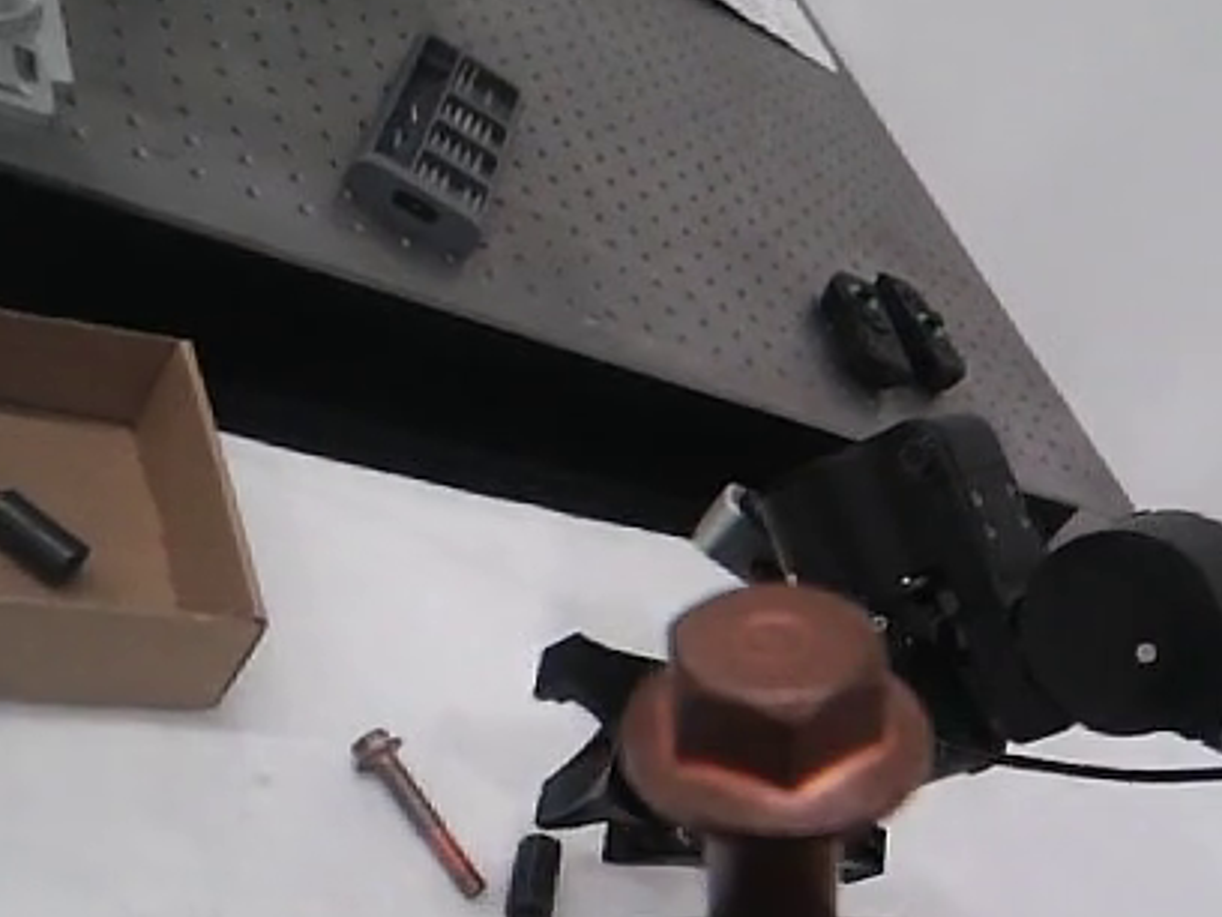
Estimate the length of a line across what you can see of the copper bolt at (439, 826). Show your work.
Actual size ≈ 7.1 cm
Edge pixels: (363, 735), (483, 880)
Size in the image = √((483 - 363)² + (880 - 735)²) = 188 px
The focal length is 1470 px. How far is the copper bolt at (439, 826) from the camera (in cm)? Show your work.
Distance from the camera = focal length · actual size / size in the image = 1470 · 7.1 / 188 = 55.5 cm
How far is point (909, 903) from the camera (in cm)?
69.8
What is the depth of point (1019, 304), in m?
1.168
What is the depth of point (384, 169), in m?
0.703
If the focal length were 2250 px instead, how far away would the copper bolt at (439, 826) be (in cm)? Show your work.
Distance from the camera = focal length · actual size / size in the image = 2250 · 7.1 / 188 = 85.0 cm
